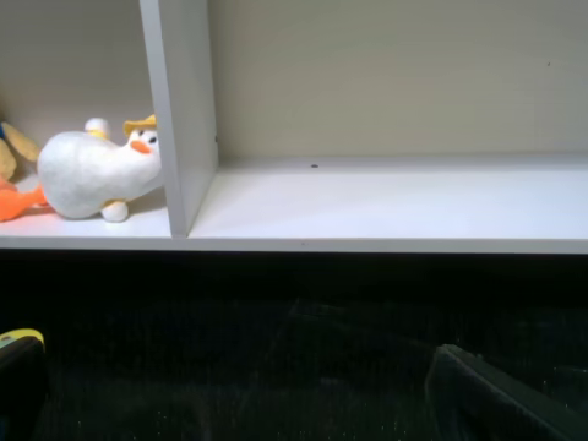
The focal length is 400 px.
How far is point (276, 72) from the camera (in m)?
0.420
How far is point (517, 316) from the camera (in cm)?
33.7
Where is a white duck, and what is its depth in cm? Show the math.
Pixel: (97, 175)
Endpoints: (71, 132), (76, 217)
Apparent size = √((76 − 71)² + (217 − 132)²) = 85 px
Real size ≈ 7.3 cm
Distance from the camera = focal length × real size ÷ apparent size = 400 × 7.3 ÷ 85 = 34.4 cm
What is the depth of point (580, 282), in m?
0.359
